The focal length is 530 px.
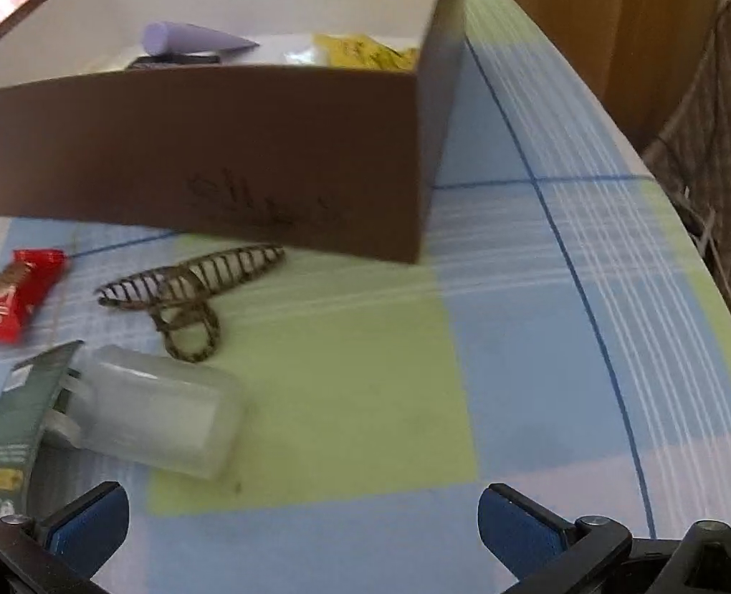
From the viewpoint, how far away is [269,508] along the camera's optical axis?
0.706 ft

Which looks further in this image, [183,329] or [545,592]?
[183,329]

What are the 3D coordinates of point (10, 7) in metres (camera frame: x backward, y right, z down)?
(-1.153, -0.996, -0.901)

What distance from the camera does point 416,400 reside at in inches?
9.53

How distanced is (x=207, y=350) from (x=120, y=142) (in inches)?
4.76

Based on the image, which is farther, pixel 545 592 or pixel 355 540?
pixel 355 540

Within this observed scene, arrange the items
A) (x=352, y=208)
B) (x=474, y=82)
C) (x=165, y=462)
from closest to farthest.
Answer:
(x=165, y=462) → (x=352, y=208) → (x=474, y=82)

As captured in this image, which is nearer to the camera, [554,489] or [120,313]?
[554,489]

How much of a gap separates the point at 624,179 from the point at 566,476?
206mm

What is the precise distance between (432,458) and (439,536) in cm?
3.5

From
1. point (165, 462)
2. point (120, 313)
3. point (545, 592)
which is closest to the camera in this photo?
point (545, 592)

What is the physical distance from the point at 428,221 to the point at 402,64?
0.151 m

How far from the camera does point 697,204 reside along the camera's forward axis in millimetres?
748

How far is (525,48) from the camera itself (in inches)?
16.39

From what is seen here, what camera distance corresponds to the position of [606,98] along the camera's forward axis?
820 millimetres

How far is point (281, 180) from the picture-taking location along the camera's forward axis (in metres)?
0.258

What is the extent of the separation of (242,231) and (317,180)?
0.071 metres

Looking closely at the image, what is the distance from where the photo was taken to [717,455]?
211 millimetres

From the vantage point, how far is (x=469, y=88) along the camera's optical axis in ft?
1.255

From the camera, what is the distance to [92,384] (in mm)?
228

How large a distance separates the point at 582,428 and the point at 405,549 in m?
0.097

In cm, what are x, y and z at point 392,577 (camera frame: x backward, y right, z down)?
(-19.5, 1.3, 11.2)

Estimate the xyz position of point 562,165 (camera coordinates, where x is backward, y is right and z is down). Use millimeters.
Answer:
(-328, 129, -87)
